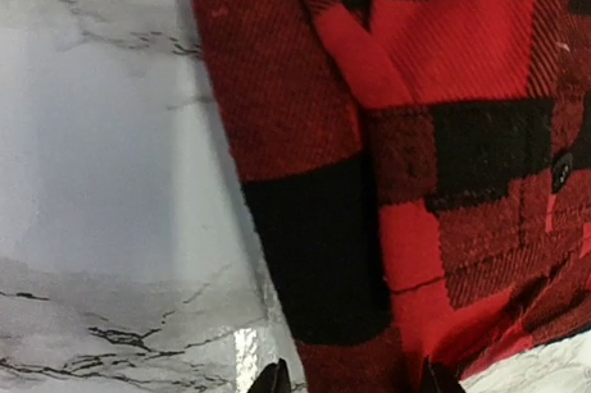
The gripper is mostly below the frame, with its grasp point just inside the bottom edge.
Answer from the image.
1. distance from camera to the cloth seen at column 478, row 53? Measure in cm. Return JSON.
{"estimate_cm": 7.5}
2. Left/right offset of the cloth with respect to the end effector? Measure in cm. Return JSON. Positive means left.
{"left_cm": -2.2}
